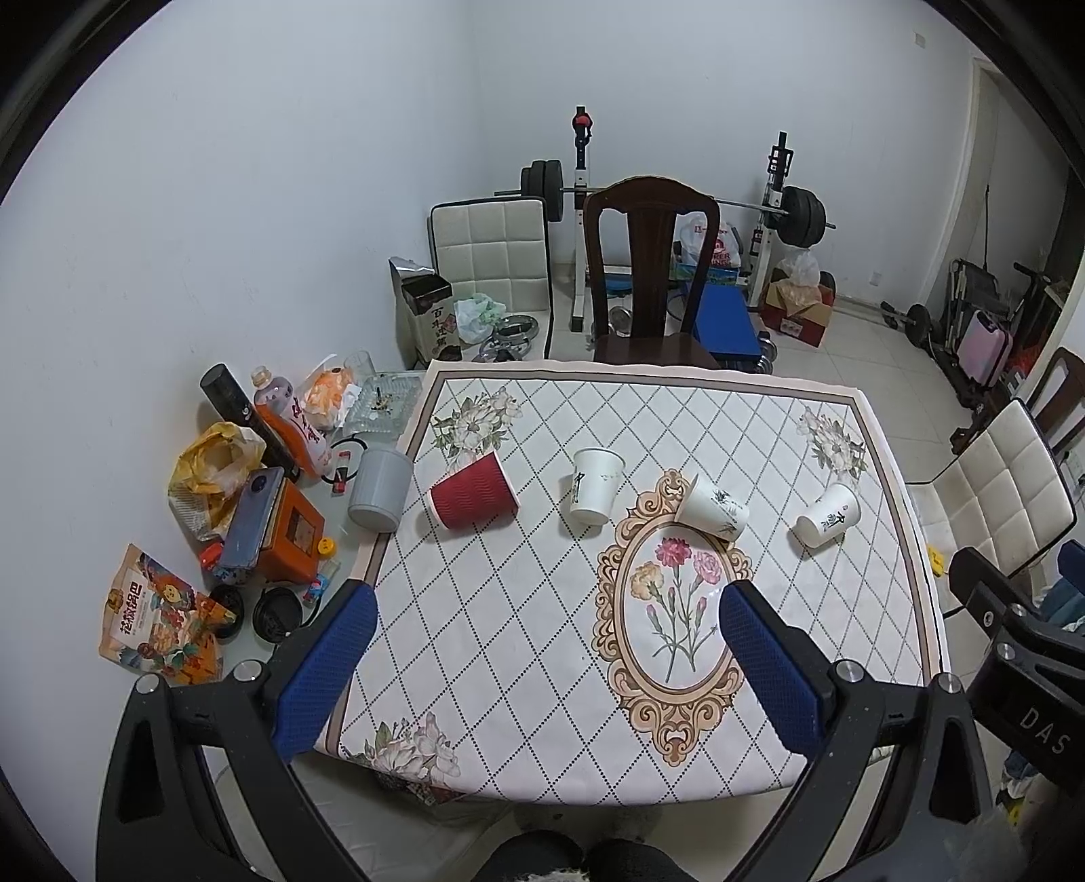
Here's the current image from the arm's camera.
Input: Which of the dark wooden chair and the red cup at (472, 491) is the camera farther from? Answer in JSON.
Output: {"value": "dark wooden chair"}
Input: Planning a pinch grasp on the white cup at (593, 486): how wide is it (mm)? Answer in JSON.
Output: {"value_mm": 61}
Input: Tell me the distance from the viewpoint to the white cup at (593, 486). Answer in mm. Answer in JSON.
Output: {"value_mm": 546}
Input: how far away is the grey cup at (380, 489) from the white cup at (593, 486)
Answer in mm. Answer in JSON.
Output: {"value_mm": 294}
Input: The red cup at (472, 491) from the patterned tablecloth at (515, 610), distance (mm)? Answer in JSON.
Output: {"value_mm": 165}
